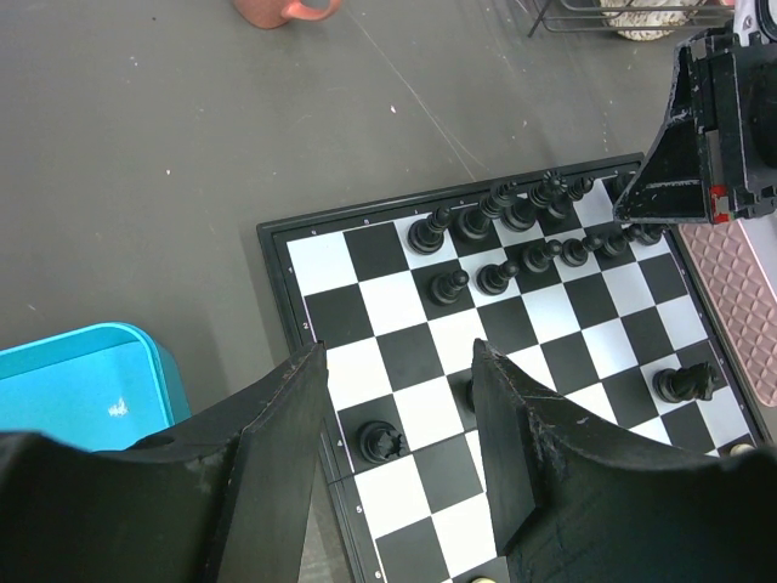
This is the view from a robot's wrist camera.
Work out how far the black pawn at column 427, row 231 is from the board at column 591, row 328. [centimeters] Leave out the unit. 13.7
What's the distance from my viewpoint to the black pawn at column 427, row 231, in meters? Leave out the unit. 0.302
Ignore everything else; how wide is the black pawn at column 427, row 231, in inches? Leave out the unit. 0.8
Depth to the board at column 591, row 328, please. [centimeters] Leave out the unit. 33.1
